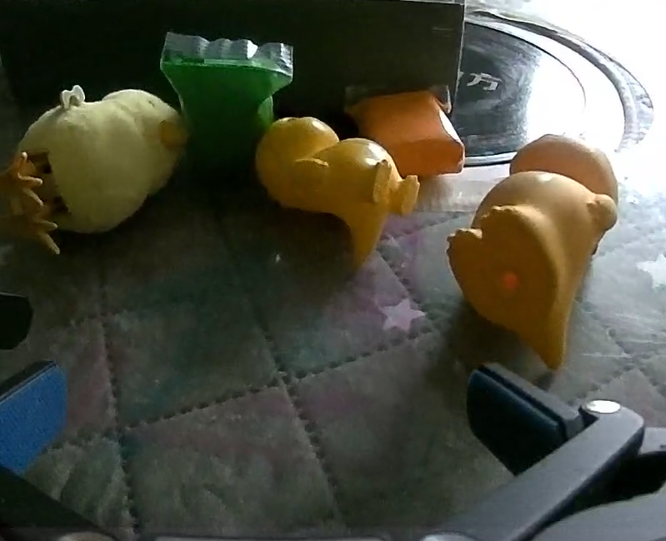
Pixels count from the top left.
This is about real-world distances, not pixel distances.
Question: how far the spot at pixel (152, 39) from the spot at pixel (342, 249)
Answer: 171 millimetres

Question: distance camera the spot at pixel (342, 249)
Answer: 249 millimetres

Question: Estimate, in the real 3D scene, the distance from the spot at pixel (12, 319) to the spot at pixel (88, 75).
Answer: 216 millimetres

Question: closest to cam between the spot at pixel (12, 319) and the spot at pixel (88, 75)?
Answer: the spot at pixel (12, 319)

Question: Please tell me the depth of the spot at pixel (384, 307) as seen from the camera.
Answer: 224 millimetres

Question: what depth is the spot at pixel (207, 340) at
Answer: 211 millimetres

